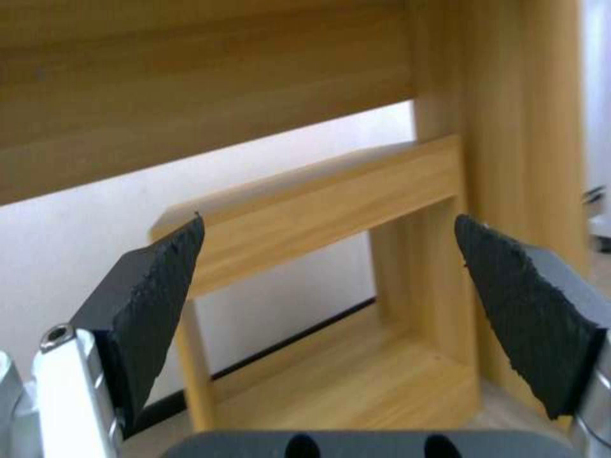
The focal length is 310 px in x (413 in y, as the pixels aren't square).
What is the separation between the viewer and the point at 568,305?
0.074 metres

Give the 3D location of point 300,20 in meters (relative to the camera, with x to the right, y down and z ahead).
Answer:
(-0.008, -0.306, 0.602)

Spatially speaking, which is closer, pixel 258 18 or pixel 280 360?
pixel 258 18

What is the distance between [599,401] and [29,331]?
40.78 inches

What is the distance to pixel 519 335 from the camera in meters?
0.091

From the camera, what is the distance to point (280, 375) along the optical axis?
749mm

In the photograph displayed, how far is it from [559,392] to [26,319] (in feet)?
3.360

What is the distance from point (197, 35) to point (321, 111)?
0.258 metres

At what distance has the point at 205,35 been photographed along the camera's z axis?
56.1 centimetres

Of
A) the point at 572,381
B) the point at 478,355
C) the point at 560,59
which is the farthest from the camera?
the point at 478,355

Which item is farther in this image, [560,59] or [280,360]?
[280,360]

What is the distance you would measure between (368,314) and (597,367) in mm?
873

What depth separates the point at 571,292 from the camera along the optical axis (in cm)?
7.7

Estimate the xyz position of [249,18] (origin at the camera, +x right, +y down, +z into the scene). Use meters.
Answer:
(-0.105, -0.297, 0.578)

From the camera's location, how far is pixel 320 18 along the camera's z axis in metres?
0.614

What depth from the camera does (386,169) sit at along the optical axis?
1.567 feet

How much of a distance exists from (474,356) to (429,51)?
51.0 cm

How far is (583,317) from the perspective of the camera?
71 millimetres

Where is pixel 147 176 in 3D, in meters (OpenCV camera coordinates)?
(-0.413, -0.102, 0.807)

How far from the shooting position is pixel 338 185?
458 mm

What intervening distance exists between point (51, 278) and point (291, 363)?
620 mm

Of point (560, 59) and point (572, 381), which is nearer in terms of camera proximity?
point (572, 381)

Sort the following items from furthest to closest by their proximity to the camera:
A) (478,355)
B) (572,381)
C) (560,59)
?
(478,355) → (560,59) → (572,381)
